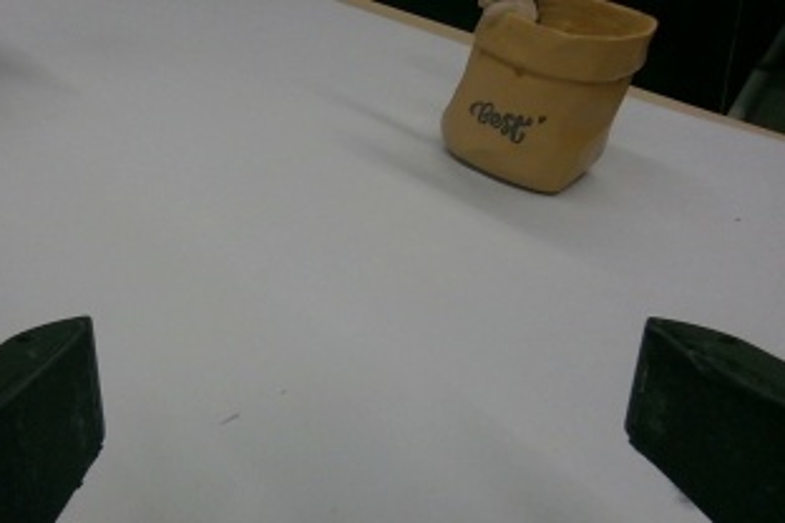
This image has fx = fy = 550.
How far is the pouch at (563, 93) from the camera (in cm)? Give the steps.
Actual size ~ 7.3 cm
Edge pixels: (469, 62), (617, 112)
Size in the image = sqrt((617 - 469)**2 + (112 - 62)**2) = 156 px
Distance from the camera = focal length * actual size / size in the image = 550 * 7.3 / 156 = 25.7 cm
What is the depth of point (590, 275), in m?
0.233
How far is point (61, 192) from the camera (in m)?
0.256
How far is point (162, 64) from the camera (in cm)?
38.9
